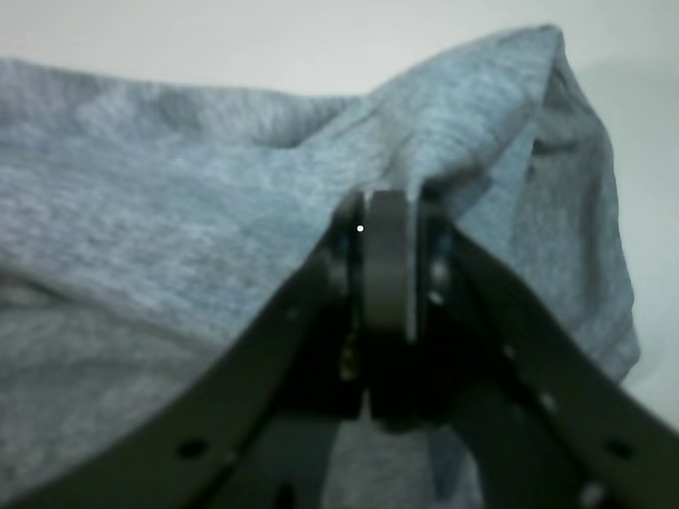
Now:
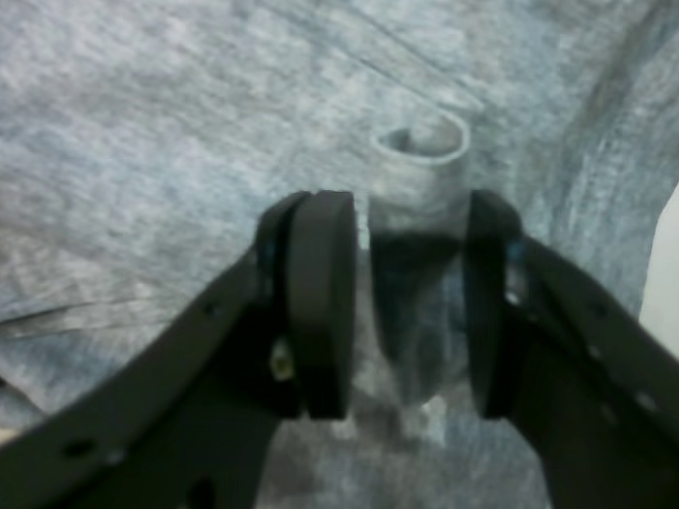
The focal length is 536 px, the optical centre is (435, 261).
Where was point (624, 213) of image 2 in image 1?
hidden
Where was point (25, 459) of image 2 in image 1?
on the gripper
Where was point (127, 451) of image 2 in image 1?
on the gripper
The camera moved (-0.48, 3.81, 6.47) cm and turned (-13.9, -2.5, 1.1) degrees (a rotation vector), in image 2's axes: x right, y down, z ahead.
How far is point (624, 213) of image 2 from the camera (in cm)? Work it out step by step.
Match in image 1: hidden, so can't triangulate
Depth: about 15.9 cm
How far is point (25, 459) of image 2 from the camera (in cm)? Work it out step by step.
Match in image 1: it moves with the camera, so can't triangulate
Depth: about 5.2 cm
